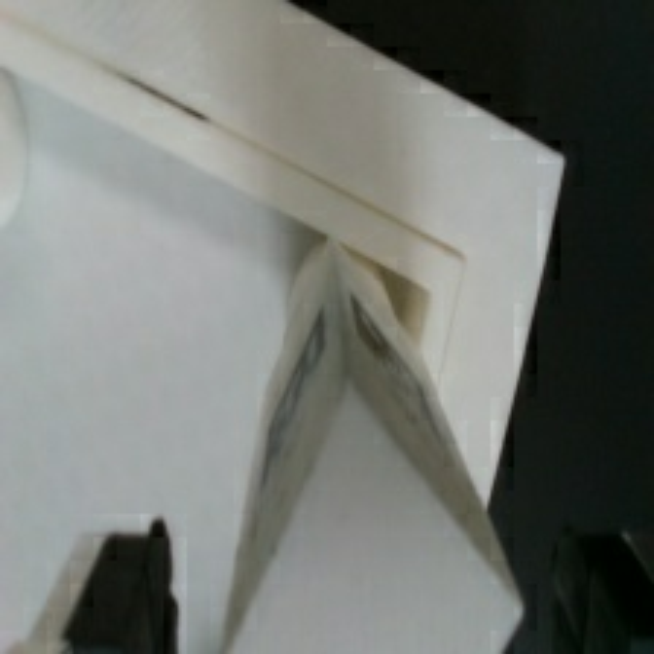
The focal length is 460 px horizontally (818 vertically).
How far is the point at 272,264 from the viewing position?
0.14 metres

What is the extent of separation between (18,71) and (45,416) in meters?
0.07

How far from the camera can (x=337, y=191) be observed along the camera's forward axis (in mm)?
118

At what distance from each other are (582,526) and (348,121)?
0.12 metres

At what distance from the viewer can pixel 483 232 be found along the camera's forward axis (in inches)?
4.74

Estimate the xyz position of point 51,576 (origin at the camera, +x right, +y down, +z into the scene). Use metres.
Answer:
(-0.096, 0.049, 0.158)

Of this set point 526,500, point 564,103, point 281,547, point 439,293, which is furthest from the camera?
point 526,500

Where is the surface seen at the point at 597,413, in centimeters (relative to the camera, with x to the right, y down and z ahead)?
(9.1, 1.8, 15.9)

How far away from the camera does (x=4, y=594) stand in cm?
15.9

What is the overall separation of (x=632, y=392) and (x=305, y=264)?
11.4 centimetres

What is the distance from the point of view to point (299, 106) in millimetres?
114

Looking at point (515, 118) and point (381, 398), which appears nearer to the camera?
point (381, 398)

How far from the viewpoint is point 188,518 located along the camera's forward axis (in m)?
0.16

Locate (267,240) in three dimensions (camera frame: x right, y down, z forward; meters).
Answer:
(-0.020, -0.014, 0.143)

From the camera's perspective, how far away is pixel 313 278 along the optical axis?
4.76 inches

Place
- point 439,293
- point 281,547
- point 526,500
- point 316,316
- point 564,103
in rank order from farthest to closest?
1. point 526,500
2. point 564,103
3. point 439,293
4. point 316,316
5. point 281,547

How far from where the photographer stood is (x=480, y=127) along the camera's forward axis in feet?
0.38

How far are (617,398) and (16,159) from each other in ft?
0.64

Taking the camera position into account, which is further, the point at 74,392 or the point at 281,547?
the point at 74,392

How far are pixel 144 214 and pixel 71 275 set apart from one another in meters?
0.03

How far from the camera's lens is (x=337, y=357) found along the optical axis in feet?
0.23

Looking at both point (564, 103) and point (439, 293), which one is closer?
point (439, 293)

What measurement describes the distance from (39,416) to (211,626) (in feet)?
0.23
